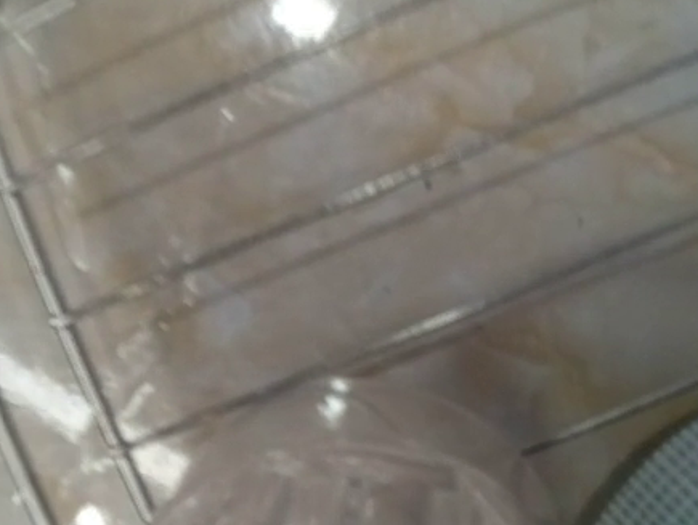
**Depth of pixel (366,345) from the viewer, in inches?**
Roughly 7.2 inches

**Calculate the distance from pixel (580,227) to pixel (228,76). Use inches.**
Roughly 3.4 inches

**What distance separates pixel (663,458) from pixel (560,437), in inches?**
Roughly 1.4 inches

**What is the true 3D distance from pixel (527,276) to pixel (366,345), in inches?**
Roughly 1.5 inches

**Which has the larger depth value, pixel (663,458) or pixel (560,437)?**
Pixel (560,437)

**How far is pixel (527,276) from me, looking through this camera, in inches?**
Roughly 7.1 inches

**What's the camera depth reading for pixel (517,90), in inches?**
Roughly 7.0 inches

